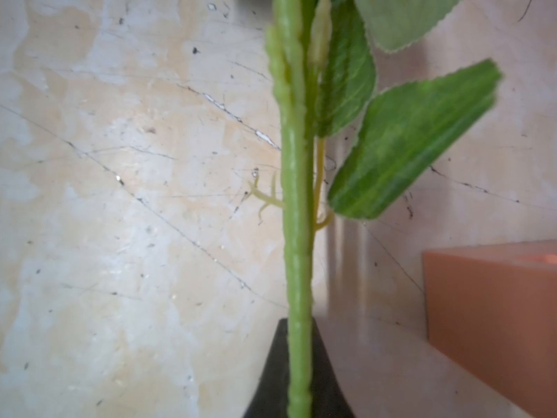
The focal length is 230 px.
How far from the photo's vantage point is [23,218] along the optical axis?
10.4cm

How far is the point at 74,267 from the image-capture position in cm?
10.4

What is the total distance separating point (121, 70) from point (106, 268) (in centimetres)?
8.3

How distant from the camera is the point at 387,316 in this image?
114 millimetres

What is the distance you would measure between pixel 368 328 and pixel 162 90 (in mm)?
144

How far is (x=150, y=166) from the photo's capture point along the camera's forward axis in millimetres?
109

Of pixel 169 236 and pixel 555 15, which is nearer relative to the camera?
pixel 169 236

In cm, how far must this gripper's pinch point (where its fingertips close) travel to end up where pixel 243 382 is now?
3.4

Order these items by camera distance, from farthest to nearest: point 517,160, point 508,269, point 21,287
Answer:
point 517,160 > point 21,287 > point 508,269

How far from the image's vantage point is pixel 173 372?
10.5 centimetres

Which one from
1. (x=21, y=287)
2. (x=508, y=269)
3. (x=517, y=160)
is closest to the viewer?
(x=508, y=269)

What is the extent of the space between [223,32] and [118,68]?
0.167 feet

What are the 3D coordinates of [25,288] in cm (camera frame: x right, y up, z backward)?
(-10.2, -3.0, -10.2)

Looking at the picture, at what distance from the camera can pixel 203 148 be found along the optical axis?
0.366 feet

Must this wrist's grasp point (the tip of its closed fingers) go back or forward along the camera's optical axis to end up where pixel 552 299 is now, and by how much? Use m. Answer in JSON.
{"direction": "back", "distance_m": 0.032}

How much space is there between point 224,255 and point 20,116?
10.1cm

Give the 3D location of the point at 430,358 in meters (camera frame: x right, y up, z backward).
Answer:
(0.078, -0.071, -0.115)

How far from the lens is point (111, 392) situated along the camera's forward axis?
10.3 centimetres

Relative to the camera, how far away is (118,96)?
0.360 feet

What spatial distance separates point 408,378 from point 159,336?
0.119 metres

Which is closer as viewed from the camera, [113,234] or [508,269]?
[508,269]

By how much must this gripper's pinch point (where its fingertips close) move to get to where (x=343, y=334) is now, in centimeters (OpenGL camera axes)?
(2.4, -0.7, -1.6)

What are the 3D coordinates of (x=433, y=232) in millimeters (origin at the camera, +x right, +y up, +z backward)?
(83, -12, -119)

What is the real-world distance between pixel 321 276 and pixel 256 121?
0.077m

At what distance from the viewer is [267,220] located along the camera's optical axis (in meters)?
0.112

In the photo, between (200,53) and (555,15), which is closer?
(200,53)

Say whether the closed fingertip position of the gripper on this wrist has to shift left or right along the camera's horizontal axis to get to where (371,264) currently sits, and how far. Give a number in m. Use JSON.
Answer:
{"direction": "right", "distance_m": 0.040}
